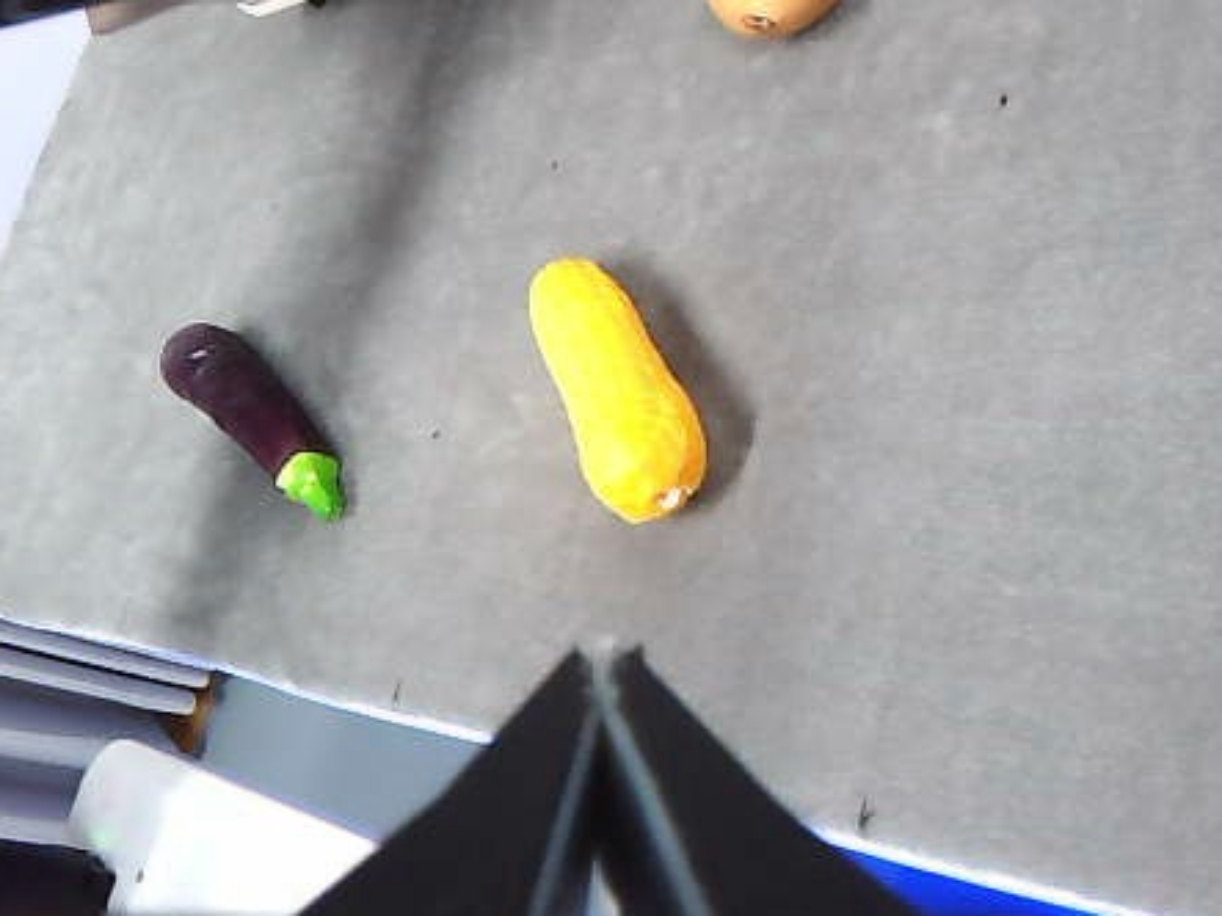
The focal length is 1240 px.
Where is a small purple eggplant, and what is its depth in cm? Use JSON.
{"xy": [252, 412], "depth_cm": 61.1}
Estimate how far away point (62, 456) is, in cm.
77.3
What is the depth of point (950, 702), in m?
0.383
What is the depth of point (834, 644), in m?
0.414
